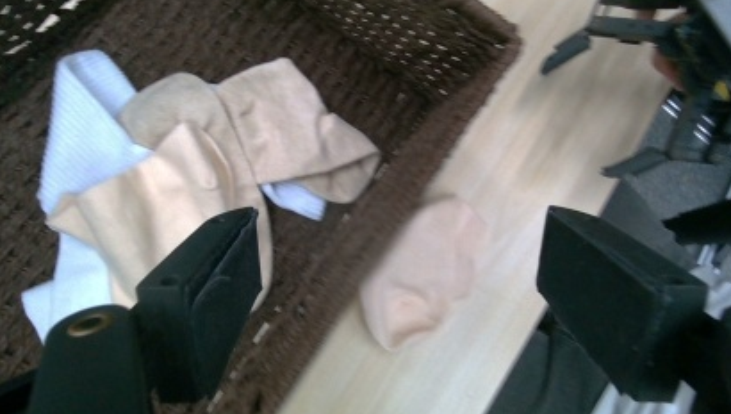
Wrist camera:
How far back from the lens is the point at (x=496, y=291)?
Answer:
12.7in
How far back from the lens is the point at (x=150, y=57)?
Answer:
10.9in
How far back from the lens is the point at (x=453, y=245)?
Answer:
12.5in
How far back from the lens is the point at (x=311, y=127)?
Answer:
10.4in
